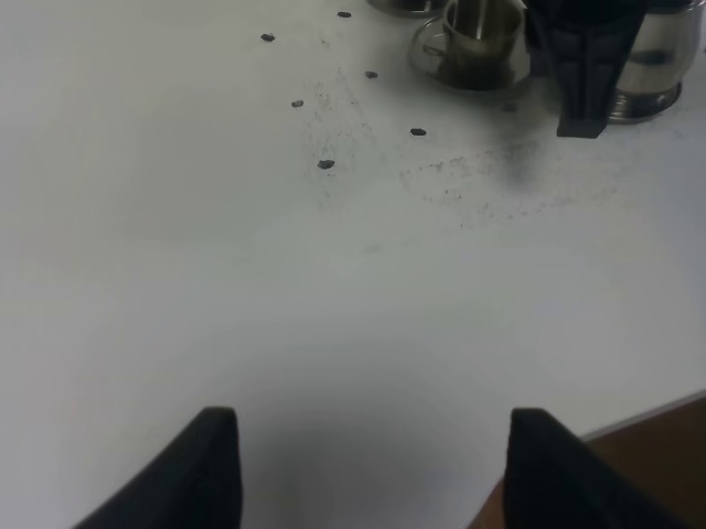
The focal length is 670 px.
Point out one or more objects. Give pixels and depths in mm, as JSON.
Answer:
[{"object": "stainless steel teapot", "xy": [662, 50], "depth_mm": 434}]

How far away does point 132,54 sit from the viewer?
511mm

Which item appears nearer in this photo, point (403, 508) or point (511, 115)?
point (403, 508)

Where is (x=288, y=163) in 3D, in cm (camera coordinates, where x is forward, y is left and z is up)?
(44.6, 4.2, 6.5)

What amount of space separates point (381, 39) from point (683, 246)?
0.262m

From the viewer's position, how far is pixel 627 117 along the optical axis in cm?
45.8

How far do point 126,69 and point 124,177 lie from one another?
106 mm

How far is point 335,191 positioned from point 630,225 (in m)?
0.182

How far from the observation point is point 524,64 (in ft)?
1.611

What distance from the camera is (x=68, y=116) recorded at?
0.476 metres

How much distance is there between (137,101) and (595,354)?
349 millimetres

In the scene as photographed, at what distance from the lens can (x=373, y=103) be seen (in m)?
0.476

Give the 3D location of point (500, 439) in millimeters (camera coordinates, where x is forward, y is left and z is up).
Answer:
(339, -75, -90)

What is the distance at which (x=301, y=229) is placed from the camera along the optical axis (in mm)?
416

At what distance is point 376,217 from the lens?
0.420m

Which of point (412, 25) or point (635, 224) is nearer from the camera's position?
point (635, 224)

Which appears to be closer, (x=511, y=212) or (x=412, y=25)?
(x=511, y=212)

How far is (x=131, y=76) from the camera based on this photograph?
498 mm
